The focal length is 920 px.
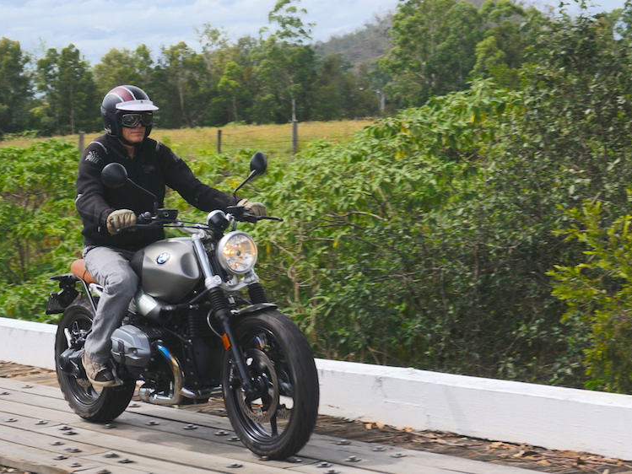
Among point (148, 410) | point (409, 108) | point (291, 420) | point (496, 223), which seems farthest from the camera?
point (409, 108)

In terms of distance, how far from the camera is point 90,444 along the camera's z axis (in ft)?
17.3

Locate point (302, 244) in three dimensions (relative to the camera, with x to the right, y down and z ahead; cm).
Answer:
(-13, 7, 866)

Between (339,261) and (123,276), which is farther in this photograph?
(339,261)

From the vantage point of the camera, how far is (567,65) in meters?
8.44

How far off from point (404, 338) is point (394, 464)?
3441mm

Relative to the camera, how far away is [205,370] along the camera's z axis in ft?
16.9

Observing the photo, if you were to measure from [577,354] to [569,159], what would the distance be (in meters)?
1.72

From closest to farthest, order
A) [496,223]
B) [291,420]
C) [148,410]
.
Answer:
[291,420] → [148,410] → [496,223]

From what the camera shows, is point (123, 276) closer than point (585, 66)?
Yes

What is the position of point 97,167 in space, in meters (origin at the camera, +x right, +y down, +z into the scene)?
(-1.29, -0.41, 5.45)

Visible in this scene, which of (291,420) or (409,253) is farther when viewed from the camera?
(409,253)

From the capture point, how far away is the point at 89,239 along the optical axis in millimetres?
5668

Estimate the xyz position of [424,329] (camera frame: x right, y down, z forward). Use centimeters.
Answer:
(93, 79, 791)

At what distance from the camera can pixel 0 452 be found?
16.5 ft

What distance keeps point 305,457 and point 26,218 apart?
25.8 ft

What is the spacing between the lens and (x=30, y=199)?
12321 mm

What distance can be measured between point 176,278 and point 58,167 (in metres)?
7.50

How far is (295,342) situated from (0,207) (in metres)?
8.05

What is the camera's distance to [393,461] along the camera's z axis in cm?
485

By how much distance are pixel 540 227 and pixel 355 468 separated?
381 centimetres

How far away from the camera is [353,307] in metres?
7.95

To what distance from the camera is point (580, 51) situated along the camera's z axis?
329 inches
